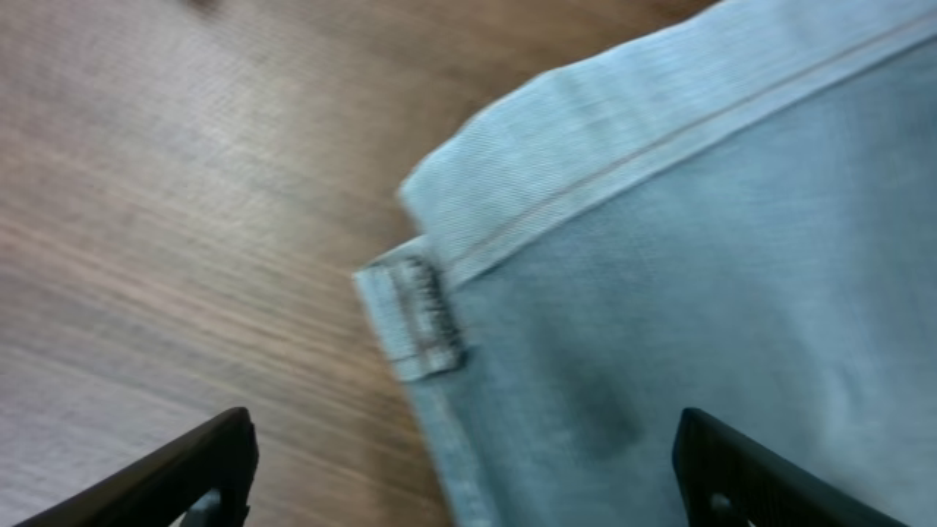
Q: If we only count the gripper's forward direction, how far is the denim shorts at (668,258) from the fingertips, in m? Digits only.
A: 0.055
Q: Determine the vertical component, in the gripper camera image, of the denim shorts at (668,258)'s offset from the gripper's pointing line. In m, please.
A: up 0.013
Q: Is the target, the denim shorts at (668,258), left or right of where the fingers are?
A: right
